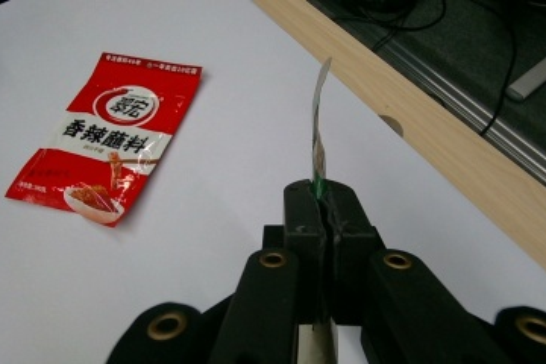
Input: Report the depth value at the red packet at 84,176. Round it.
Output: 36 centimeters
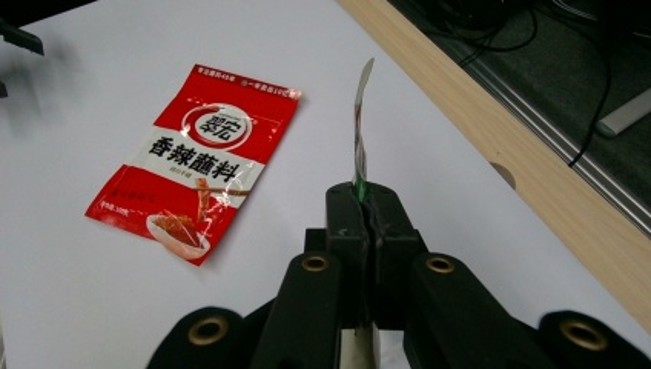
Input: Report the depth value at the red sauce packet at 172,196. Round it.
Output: 34 centimeters
